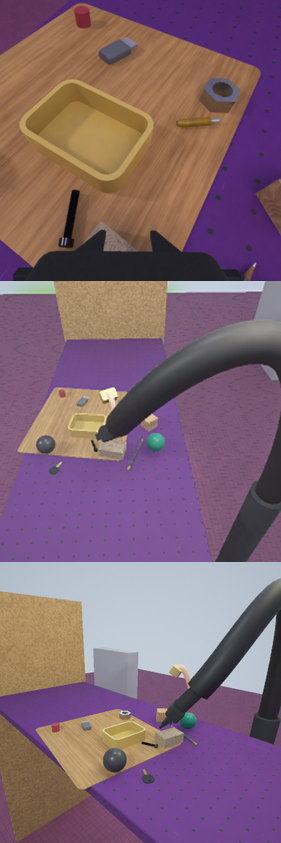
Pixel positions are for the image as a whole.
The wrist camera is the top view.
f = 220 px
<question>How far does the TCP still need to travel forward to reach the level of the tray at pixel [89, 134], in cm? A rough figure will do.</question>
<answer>10 cm from the fingertips.</answer>
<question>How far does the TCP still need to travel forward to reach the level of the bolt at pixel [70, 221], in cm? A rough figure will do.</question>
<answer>4 cm from the fingertips.</answer>
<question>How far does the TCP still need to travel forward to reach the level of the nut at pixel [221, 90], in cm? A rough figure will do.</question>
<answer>14 cm from the fingertips.</answer>
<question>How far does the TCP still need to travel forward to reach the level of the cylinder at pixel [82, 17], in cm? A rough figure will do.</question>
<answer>21 cm from the fingertips.</answer>
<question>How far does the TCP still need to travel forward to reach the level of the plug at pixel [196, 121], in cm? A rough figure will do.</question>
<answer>11 cm from the fingertips.</answer>
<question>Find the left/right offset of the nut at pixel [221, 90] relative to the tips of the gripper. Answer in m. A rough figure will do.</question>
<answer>Something like 0.12 m right.</answer>
